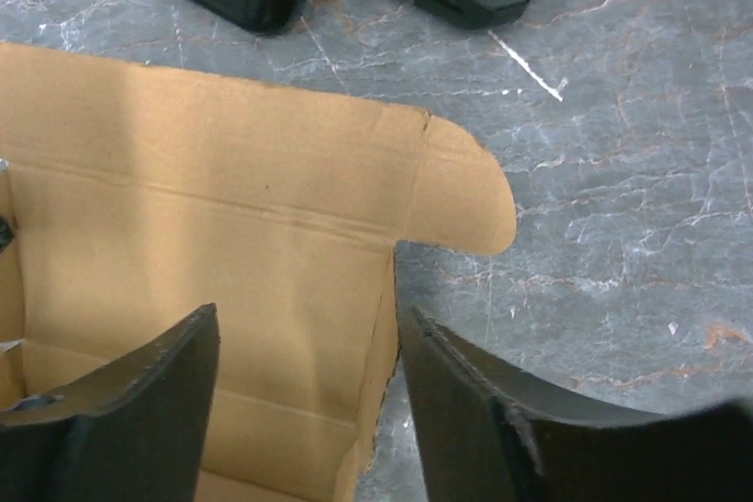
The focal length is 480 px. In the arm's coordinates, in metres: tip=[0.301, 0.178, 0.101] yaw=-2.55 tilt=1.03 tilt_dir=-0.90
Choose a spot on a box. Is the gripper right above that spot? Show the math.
Box: pixel (195, 187)
Going straight down, the gripper lands at: (326, 316)
Error right in the image: about -0.050 m
Error up in the image: about 0.051 m
Image right, in the arm's axes = (cos(yaw), sin(yaw)) = (cos(-2.55), sin(-2.55)) = (-0.830, -0.558)
Image up, in the arm's axes = (-sin(yaw), cos(yaw)) = (0.558, -0.830)
Move = error right * image right + error up * image up = -0.050 * (-0.830, -0.558) + 0.051 * (0.558, -0.830) = (0.070, -0.014) m
Target = tip + move = (0.301, 0.178) + (0.070, -0.014) = (0.371, 0.164) m
Distance to move = sqrt(0.070^2 + (-0.014)^2) = 0.071 m
Lined up (within 0.02 m)? 0.071 >= 0.02, so no
